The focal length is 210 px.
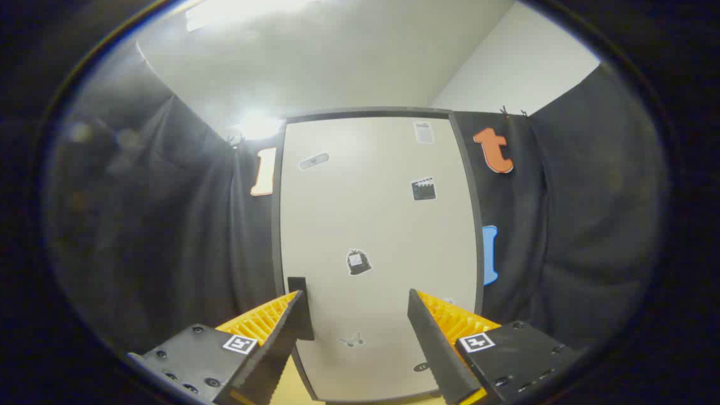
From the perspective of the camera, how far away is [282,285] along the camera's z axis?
0.288 meters

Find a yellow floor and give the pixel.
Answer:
(287, 404)

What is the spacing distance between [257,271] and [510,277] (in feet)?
3.863

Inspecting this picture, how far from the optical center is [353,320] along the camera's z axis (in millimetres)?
271

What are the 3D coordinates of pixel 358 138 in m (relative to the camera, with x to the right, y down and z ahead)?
(-0.004, -0.136, 0.367)

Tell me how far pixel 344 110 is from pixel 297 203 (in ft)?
0.784

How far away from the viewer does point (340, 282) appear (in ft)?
0.952

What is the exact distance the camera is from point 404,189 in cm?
33.3

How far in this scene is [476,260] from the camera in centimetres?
29.4

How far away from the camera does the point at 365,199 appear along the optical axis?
1.080 feet

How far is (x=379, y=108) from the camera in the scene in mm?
391

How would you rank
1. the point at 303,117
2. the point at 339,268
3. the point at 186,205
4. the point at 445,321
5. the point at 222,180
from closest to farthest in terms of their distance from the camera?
the point at 445,321, the point at 339,268, the point at 303,117, the point at 186,205, the point at 222,180

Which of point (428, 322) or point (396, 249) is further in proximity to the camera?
point (396, 249)

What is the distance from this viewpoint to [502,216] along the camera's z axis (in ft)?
2.490

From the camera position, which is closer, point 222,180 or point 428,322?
point 428,322

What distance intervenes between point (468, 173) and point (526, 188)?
67.2cm

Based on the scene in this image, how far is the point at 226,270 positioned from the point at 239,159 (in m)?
0.748

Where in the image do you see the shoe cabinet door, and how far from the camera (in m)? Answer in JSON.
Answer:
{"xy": [375, 227], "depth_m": 0.315}

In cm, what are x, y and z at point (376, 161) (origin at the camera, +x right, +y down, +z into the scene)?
(2.8, -8.1, 35.0)
